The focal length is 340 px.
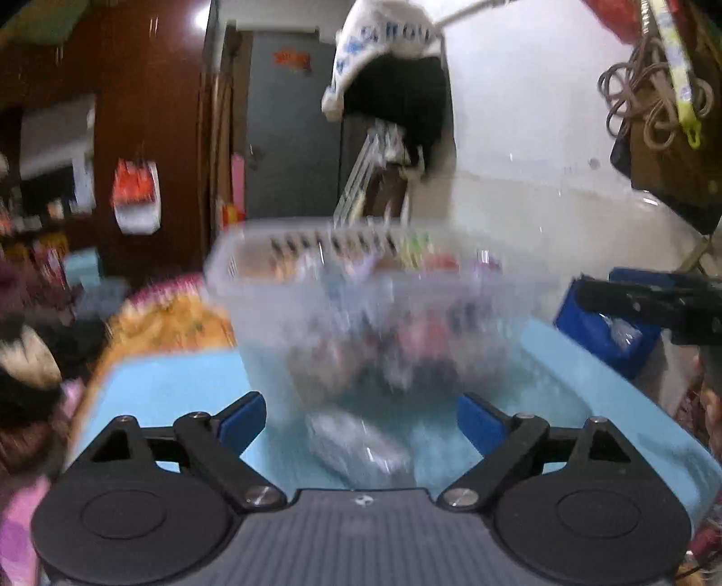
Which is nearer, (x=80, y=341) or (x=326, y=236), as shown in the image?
(x=326, y=236)

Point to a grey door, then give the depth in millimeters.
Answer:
(289, 126), 2177 millimeters

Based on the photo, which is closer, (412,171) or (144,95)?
(412,171)

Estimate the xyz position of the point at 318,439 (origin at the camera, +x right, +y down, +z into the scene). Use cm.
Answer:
(-2.7, 7.8, 21.0)

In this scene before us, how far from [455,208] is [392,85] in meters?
0.54

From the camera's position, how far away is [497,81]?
84.0 centimetres

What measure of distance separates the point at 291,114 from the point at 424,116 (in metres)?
1.51

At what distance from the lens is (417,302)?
20.4 centimetres

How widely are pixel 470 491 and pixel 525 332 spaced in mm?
414

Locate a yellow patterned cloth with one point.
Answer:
(171, 320)

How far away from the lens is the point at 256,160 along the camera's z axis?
2.21 metres

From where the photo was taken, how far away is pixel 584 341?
0.58 m

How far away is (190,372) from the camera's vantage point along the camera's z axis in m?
0.31

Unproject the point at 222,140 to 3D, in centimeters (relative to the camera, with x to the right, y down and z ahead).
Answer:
(-101.7, -132.6, 208.3)

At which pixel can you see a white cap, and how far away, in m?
[384,45], 0.923 m

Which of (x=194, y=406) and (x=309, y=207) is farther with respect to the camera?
(x=309, y=207)

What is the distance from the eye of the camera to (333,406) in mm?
248

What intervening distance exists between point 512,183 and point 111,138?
7.546ft

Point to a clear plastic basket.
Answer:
[361,297]

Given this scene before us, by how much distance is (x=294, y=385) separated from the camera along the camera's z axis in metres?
0.23

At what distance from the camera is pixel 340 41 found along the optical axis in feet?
3.07
